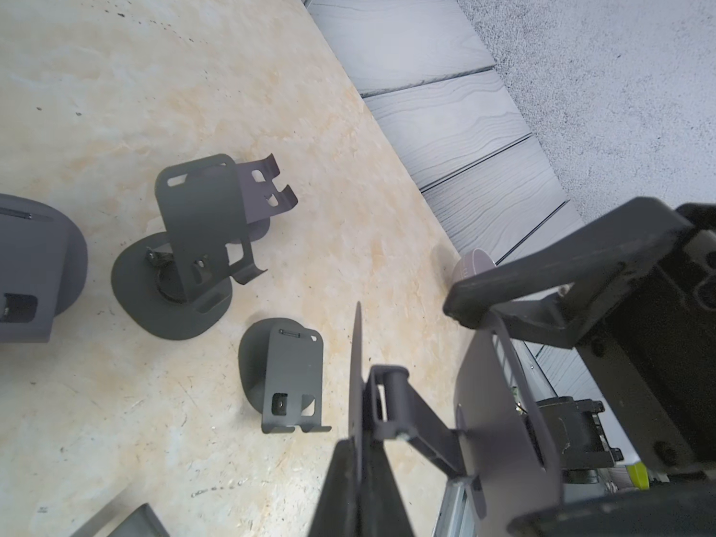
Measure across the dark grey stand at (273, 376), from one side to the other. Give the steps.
Real size ≈ 6.8 cm
Opposite edges: (241, 380), (322, 372)
Apparent size = √((322 - 241)² + (380 - 372)²) = 81 px
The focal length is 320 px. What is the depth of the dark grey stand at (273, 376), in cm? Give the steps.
Depth = focal length × real size / apparent size = 320 × 6.8 / 81 = 26.9 cm
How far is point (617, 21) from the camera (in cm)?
46.2
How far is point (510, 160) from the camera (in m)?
0.59
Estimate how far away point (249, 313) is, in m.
0.29
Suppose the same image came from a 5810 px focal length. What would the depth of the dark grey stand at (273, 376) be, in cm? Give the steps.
Depth = focal length × real size / apparent size = 5810 × 6.8 / 81 = 487.8 cm
